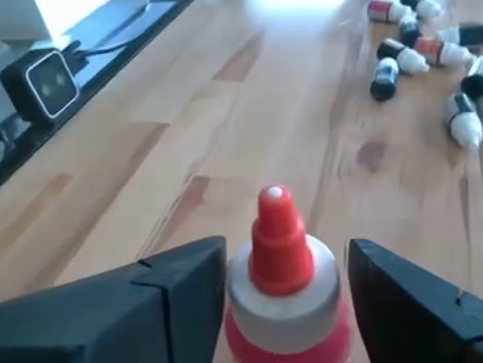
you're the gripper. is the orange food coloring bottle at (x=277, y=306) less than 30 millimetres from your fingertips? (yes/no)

Yes.

